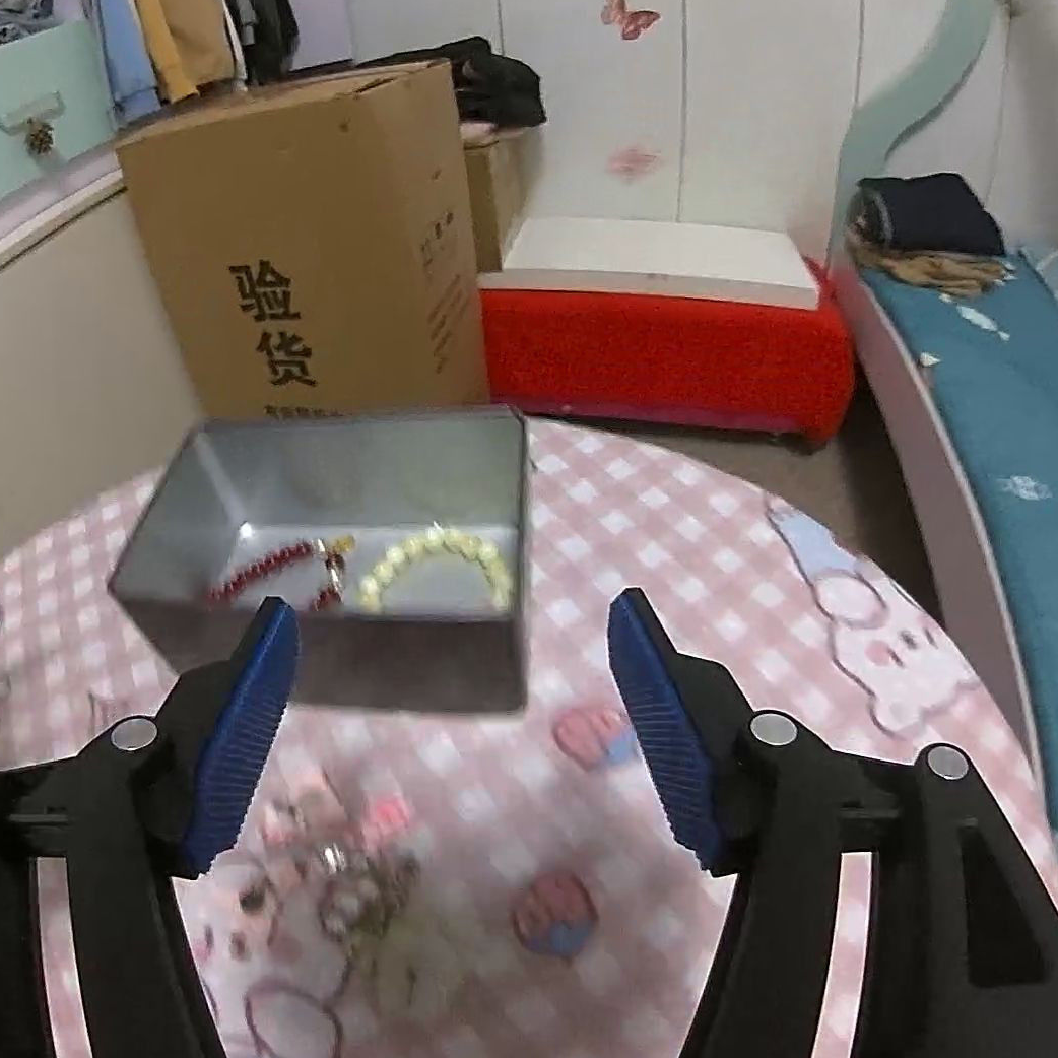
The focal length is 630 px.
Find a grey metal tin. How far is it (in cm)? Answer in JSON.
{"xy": [357, 657], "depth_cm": 19.3}
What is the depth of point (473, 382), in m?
1.167
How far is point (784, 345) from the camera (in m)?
1.089
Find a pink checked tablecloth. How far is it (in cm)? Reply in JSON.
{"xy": [662, 515], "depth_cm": 27.6}
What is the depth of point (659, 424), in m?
1.386
